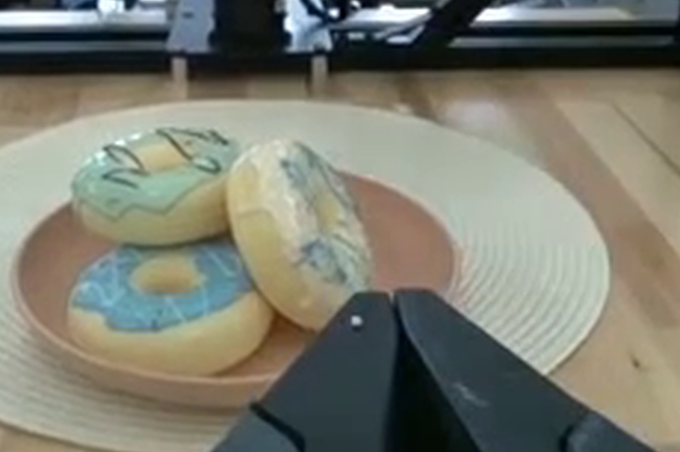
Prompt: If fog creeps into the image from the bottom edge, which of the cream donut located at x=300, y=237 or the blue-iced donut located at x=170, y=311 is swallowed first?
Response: the blue-iced donut

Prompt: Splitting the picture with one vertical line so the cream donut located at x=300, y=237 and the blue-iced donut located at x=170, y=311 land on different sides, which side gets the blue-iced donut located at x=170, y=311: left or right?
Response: left

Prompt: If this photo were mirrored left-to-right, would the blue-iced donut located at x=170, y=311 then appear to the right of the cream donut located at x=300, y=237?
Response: yes

